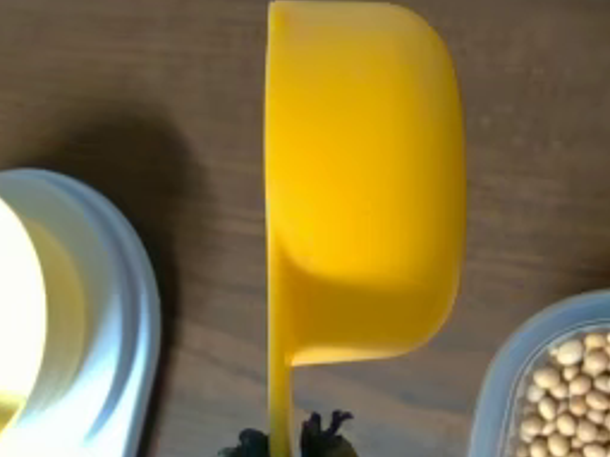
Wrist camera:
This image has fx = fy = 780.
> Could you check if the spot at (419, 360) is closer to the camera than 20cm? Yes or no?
no
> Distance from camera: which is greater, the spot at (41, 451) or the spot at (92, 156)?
Farther: the spot at (92, 156)
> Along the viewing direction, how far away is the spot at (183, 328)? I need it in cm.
35.7cm, roughly.
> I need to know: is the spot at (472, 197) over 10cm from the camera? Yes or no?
yes
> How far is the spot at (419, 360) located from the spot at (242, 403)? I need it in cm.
Roughly 8.1cm.
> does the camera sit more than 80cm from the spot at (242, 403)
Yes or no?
no
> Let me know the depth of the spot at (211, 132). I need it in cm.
Somewhere near 36.6cm.
